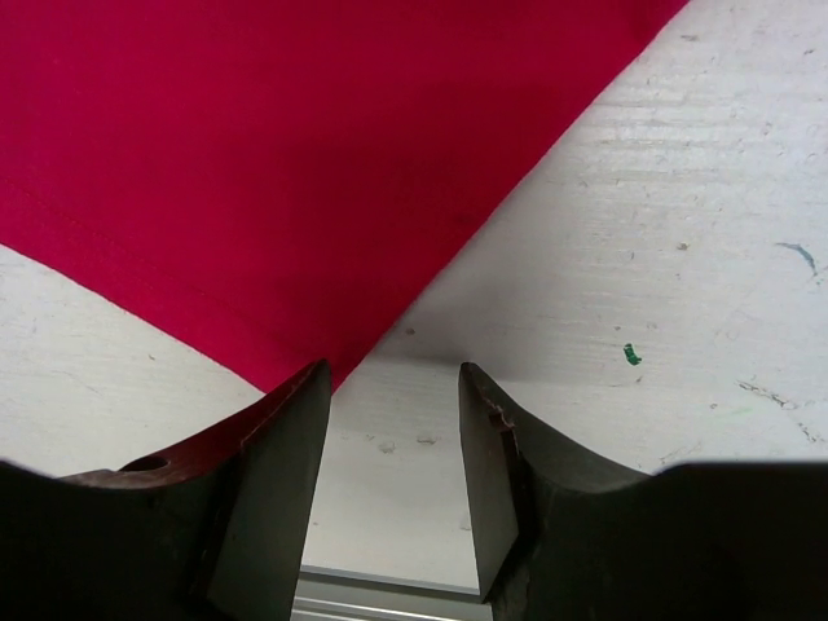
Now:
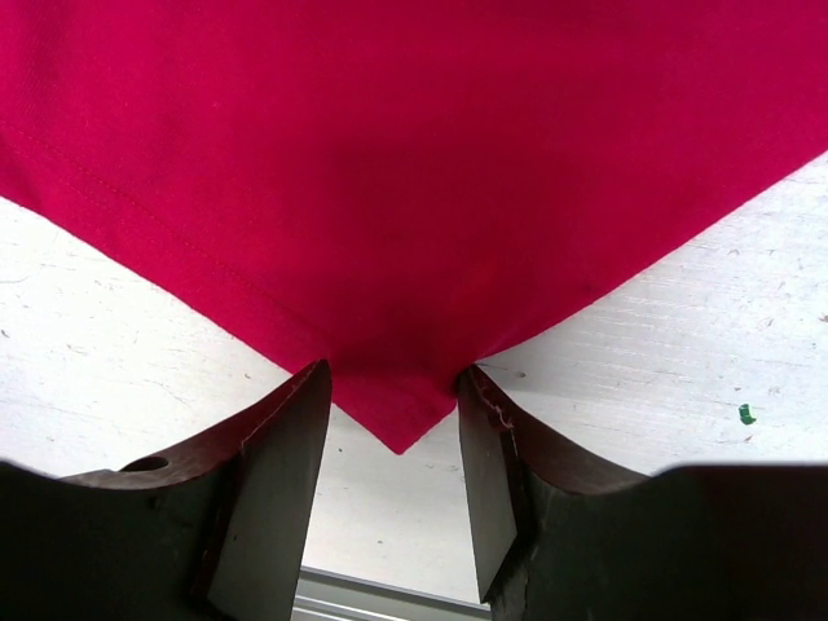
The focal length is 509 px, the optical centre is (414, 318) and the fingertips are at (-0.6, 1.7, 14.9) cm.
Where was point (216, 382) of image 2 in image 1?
[123, 366]
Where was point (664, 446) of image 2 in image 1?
[563, 395]
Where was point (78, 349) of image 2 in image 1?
out of view
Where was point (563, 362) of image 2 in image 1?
[453, 317]
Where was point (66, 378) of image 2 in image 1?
out of view
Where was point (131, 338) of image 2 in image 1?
[30, 327]
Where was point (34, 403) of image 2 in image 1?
out of view
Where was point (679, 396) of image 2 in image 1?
[565, 341]
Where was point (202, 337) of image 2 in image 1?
[99, 319]
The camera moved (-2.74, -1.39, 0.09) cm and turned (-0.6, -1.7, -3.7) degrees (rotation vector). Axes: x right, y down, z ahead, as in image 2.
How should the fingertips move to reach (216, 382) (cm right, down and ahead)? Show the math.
Match in image 1: (123, 366)
Lens distortion: small
Corrected for the turn = (123, 366) rotated by (0.6, 1.7, 3.7) degrees = (141, 342)
Parallax in x = 141 − 216 = -75 px
Pixels from centre = 141 − 414 = -273 px
Depth = (focal length × move right − pixels from centre × move ahead) ÷ parallax = (509 × (-2.74) − (-273) × 0.09) ÷ (-75) = (-1394.66 − (-24.57)) ÷ (-75) = -1370.09 ÷ (-75) = 18.3 cm
Right of the camera = (x − centre x) × depth ÷ focal length = (216 − 414) × 18.3 ÷ 509 = -7.1 cm
Down from the camera = (y − centre y) × depth ÷ focal length = (382 − 318) × 18.3 ÷ 509 = 2.3 cm
From the fingertips = (right, down, depth) − fingertips = (-7.1, 2.3, 18.3) − (-0.6, 1.7, 14.9) = (-6.5, 0.6, 3.4) cm
Between the fingers? no
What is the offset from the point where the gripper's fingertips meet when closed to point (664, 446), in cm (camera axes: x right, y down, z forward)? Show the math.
Match in image 1: (563, 395)
Lens distortion: small
Corrected for the turn = (563, 395) rotated by (0.6, 1.7, 3.7) degrees = (574, 400)
Parallax in x = 574 − 664 = -90 px
Pixels from centre = 574 − 414 = 160 px
Depth = (focal length × move right − pixels from centre × move ahead) ÷ parallax = (509 × (-2.74) − 160 × 0.09) ÷ (-90) = (-1394.66 − 14.4) ÷ (-90) = -1409.06 ÷ (-90) = 15.7 cm
Right of the camera ≈ 7.8 cm
Down from the camera ≈ 4.0 cm
From the fingertips = (right, down, depth) − fingertips = (7.8, 4.0, 15.7) − (-0.6, 1.7, 14.9) = (8.4, 2.3, 0.8) cm
Between the fingers? no
